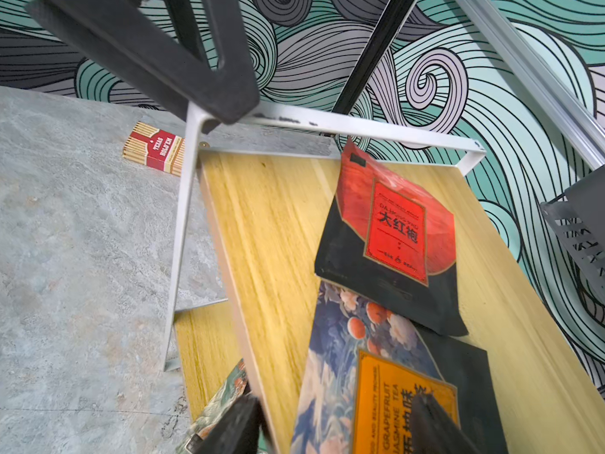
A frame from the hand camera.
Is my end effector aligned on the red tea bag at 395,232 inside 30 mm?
No
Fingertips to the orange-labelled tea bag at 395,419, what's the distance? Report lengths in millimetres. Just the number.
24
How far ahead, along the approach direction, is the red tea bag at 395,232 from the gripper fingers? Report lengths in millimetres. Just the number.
75
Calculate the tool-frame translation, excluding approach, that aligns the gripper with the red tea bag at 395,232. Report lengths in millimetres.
right by 33, up by 26
